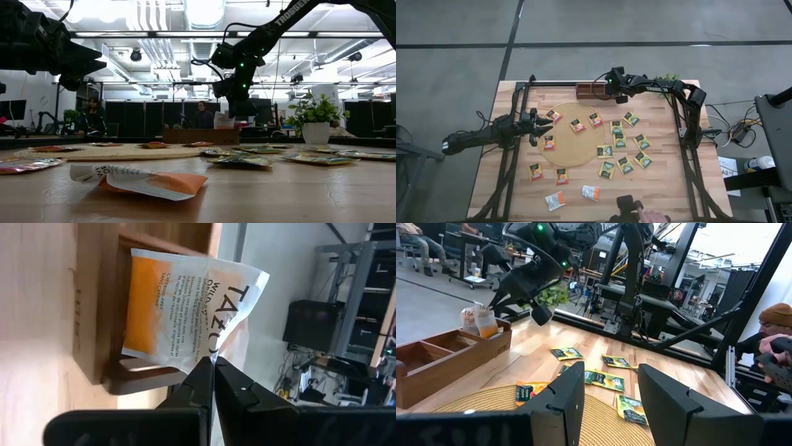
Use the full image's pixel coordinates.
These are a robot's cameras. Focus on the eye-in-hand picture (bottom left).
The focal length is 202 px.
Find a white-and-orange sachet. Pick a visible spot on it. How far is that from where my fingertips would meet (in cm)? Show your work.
Where the fingertips would meet: at (215, 367), depth ≈ 10.9 cm
White-and-orange sachet: at (179, 316), depth ≈ 10.9 cm
Ahead = object depth - fingertip depth = 10.9 - 10.9 = 0.0 cm
Right of the fingertips ≈ -2.0 cm
Down from the fingertips ≈ -2.8 cm
Straight-line distance = √(ahead² + right² + down²) = √(0.0² + (-2.0)² + (-2.8)²) = 3.4 cm
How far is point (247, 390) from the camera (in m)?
0.068
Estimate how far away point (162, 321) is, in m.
0.111
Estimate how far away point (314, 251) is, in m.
2.341
